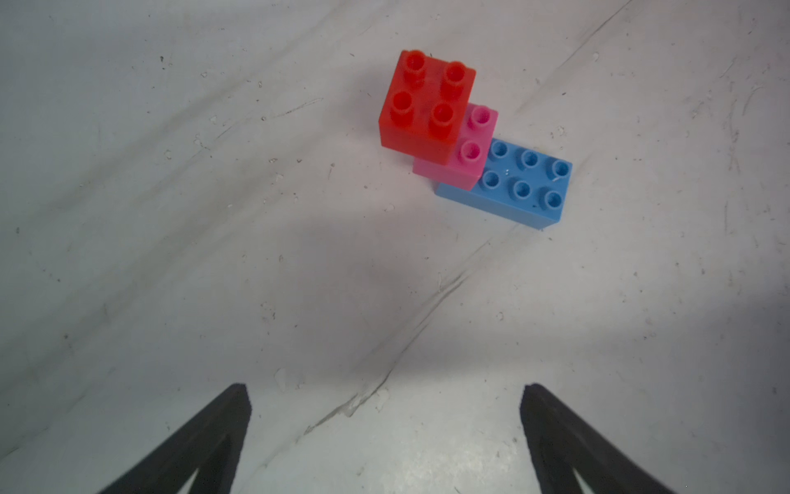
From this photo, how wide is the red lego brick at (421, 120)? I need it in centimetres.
3.1
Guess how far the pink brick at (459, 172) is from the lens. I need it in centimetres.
12.6
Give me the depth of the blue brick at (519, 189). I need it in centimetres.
14.3
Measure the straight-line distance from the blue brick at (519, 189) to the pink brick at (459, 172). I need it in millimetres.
40
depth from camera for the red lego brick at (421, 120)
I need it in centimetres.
10.9
